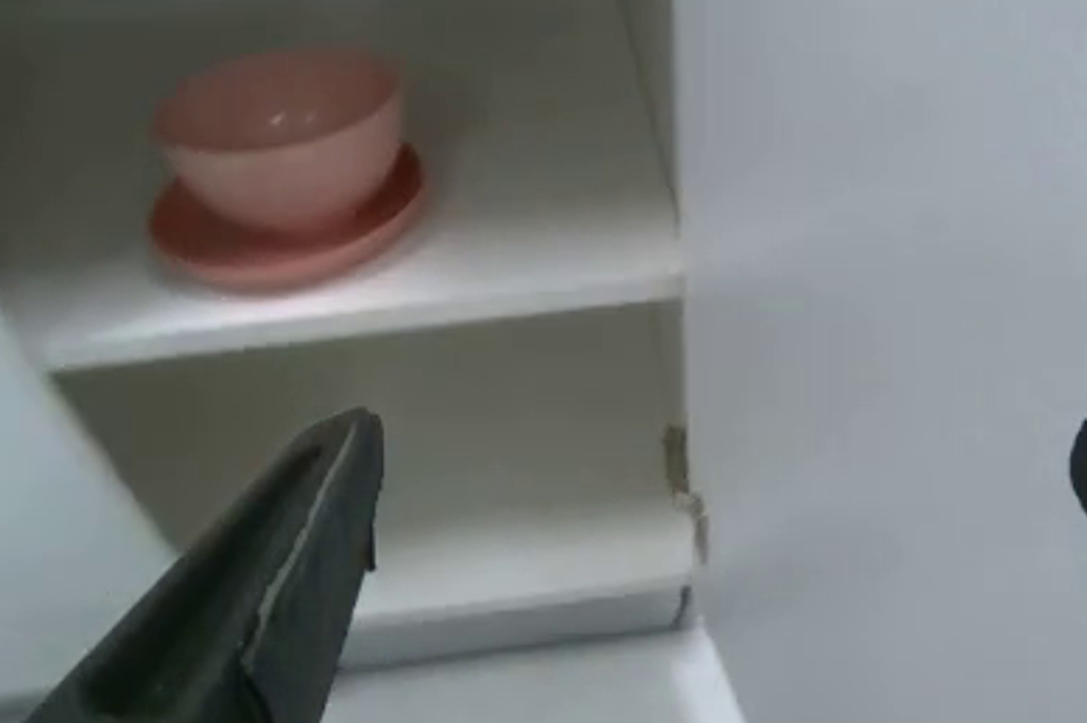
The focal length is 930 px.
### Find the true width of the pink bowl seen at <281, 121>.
12.5 cm

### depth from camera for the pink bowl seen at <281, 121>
59.7 cm

